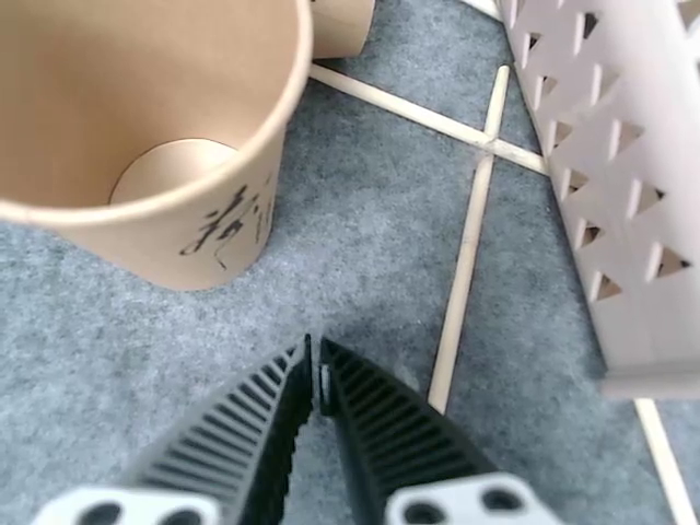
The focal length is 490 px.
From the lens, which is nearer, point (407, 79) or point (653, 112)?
point (653, 112)

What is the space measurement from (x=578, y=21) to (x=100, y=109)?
5.49 inches

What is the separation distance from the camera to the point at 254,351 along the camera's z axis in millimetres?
159

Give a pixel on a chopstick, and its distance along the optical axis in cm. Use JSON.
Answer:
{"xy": [465, 263], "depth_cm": 17.1}

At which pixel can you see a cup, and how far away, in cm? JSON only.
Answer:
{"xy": [143, 131], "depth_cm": 16.2}

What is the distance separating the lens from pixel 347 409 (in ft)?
0.328

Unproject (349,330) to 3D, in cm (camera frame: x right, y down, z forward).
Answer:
(0.0, 2.2, 16.3)

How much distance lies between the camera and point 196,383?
0.508 feet

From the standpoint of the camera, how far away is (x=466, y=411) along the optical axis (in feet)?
0.518

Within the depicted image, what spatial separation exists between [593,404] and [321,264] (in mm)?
100

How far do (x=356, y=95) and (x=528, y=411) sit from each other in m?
0.127

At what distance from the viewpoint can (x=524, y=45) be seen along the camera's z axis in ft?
0.596

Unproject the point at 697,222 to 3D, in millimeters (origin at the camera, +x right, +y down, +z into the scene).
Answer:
(78, -9, 111)

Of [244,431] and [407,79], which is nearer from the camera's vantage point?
[244,431]

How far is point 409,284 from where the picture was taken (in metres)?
0.169

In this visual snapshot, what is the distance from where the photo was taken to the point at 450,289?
6.64 inches

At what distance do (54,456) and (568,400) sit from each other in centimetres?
15.9

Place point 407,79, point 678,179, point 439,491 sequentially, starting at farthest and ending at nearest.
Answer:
point 407,79, point 678,179, point 439,491

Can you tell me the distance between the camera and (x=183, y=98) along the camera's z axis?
15.0cm
